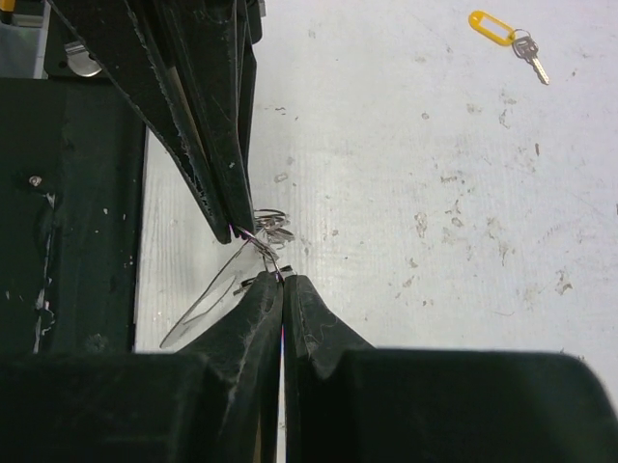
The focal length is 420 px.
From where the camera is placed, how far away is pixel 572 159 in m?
0.396

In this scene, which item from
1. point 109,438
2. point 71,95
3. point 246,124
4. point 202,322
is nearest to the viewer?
point 109,438

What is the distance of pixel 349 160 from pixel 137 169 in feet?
0.569

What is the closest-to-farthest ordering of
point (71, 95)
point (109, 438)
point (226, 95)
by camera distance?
1. point (109, 438)
2. point (226, 95)
3. point (71, 95)

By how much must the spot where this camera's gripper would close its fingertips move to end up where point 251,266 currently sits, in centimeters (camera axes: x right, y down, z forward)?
(-3.5, 0.9, 17.5)

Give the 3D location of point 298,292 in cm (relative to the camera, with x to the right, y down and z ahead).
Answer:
(-0.3, 1.7, 11.9)

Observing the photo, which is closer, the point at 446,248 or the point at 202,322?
the point at 202,322

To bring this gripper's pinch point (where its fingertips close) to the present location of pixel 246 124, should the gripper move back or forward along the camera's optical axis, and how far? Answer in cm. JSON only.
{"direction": "forward", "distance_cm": 1.9}

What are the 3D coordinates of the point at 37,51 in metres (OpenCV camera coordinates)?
(-0.226, -0.150, 0.335)

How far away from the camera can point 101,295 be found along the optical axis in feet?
0.991

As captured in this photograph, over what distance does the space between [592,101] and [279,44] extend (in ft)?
1.009

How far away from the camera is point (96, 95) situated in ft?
1.095

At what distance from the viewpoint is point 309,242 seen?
0.337m

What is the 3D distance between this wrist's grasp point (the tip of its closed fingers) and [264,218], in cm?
18.2

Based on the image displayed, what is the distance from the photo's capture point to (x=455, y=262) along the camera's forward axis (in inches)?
13.92

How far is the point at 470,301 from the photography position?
348 millimetres

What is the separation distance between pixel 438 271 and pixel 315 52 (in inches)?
8.70

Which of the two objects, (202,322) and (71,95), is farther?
(71,95)

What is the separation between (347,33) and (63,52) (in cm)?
24.7

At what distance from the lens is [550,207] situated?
0.381m

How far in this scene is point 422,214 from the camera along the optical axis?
35.9cm

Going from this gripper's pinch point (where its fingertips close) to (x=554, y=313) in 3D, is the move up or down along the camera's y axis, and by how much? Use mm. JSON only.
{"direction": "down", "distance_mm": 51}

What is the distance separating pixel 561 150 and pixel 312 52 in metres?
0.248

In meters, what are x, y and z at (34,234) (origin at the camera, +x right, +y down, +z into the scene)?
(-0.205, 0.003, 0.302)

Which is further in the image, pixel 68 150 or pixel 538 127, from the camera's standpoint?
pixel 538 127

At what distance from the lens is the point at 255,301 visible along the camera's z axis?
4.36 inches

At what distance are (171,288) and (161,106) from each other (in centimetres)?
21.4
